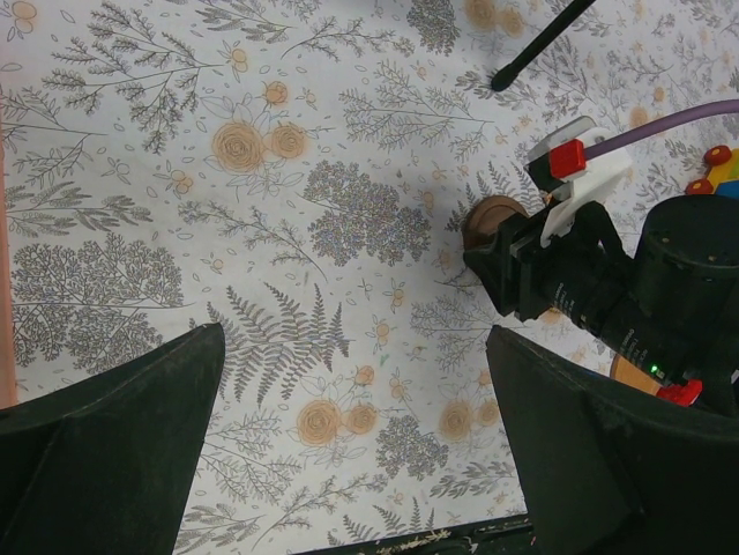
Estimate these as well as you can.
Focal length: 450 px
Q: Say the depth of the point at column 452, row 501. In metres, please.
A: 0.456m.
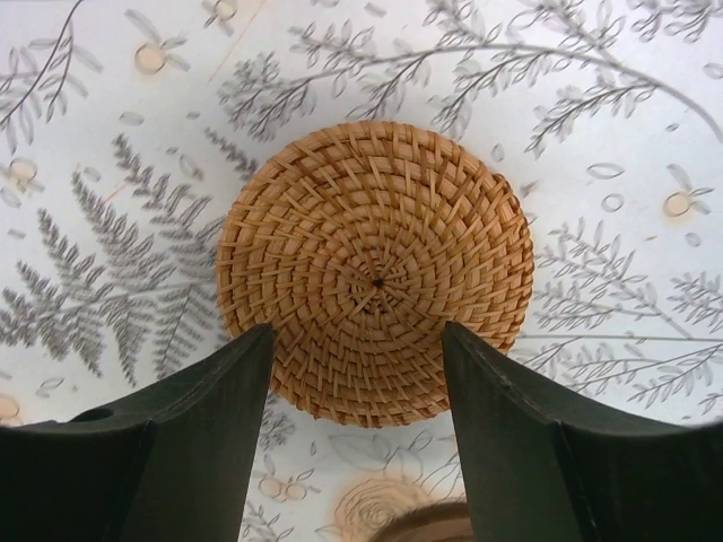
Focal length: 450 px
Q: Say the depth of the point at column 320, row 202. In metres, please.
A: 0.142m.
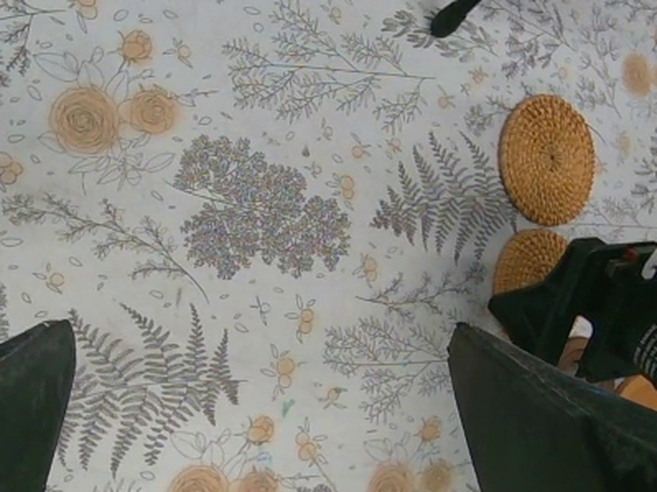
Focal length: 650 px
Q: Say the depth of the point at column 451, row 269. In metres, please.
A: 0.498m.
